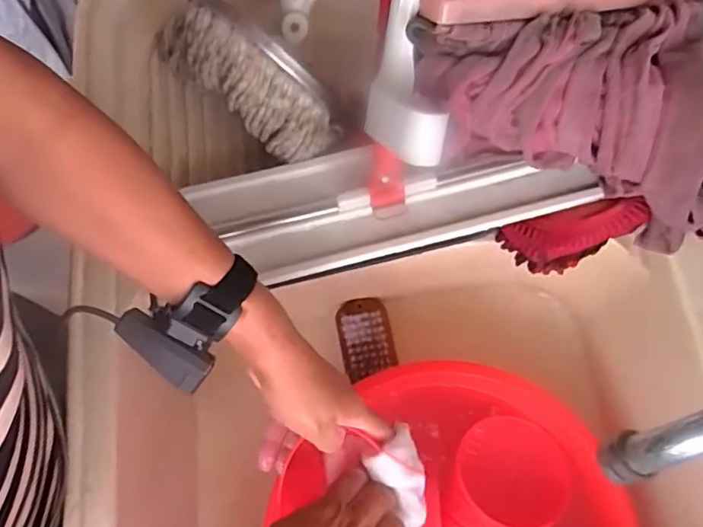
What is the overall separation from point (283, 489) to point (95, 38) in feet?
1.592

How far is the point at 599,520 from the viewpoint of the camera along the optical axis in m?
0.537

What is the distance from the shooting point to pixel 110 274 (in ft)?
1.658

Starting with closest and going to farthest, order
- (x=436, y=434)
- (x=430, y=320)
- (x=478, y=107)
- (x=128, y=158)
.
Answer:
(x=128, y=158) → (x=478, y=107) → (x=436, y=434) → (x=430, y=320)

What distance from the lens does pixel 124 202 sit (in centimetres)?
34.6

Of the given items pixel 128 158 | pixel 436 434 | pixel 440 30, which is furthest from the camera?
pixel 436 434

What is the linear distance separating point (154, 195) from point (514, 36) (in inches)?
11.36

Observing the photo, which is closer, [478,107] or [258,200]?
[478,107]

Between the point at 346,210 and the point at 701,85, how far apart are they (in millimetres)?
300

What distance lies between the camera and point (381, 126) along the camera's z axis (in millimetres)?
449

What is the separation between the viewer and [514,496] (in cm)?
55.0

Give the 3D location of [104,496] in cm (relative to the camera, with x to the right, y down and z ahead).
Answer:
(-19.1, 18.0, 45.5)

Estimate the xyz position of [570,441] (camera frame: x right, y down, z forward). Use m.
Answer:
(0.214, 0.174, 0.573)

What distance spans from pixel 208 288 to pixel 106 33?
38.2 cm

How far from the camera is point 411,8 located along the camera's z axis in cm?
43.6

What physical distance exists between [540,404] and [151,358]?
386 millimetres

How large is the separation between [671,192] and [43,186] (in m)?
0.443

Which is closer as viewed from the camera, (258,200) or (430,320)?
(258,200)

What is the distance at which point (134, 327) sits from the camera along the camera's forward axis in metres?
0.394

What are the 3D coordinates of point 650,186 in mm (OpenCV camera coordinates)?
(237, -61, 466)

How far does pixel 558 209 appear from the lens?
0.519 m

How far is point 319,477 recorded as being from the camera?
0.498 m
